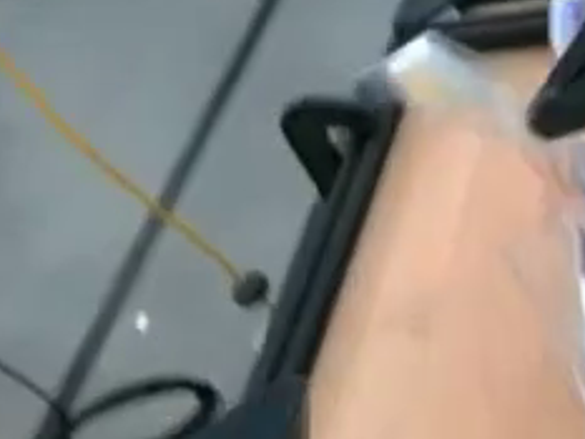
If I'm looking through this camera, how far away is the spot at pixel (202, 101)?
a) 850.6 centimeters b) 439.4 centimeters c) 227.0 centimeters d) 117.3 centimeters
c)
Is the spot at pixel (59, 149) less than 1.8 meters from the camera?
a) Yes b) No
b)
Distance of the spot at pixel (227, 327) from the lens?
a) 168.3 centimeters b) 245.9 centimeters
a)
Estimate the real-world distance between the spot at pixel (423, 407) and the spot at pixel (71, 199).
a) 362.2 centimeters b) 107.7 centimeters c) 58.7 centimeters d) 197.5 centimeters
d)
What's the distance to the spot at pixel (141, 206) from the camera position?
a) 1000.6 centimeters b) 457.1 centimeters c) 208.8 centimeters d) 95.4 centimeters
c)
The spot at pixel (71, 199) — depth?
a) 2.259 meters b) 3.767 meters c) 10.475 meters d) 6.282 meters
a)
